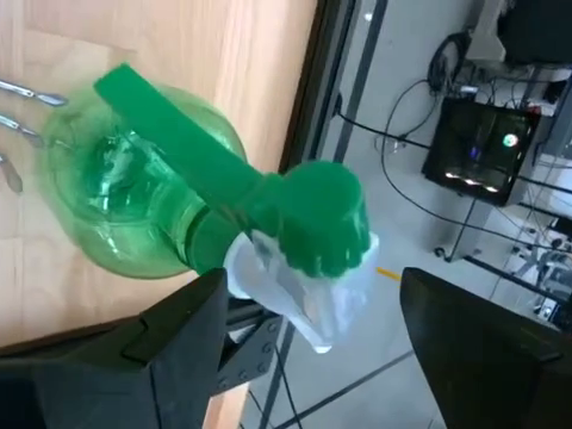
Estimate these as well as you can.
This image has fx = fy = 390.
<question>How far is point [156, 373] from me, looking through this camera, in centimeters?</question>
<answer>5.9 centimeters or so.</answer>
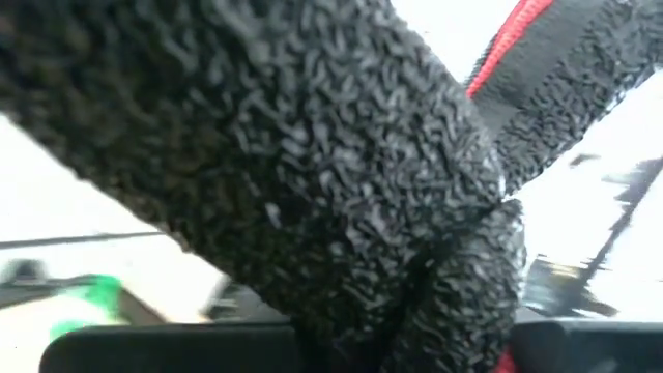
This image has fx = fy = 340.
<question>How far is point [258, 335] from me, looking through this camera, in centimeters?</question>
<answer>3.6 centimeters or so.</answer>
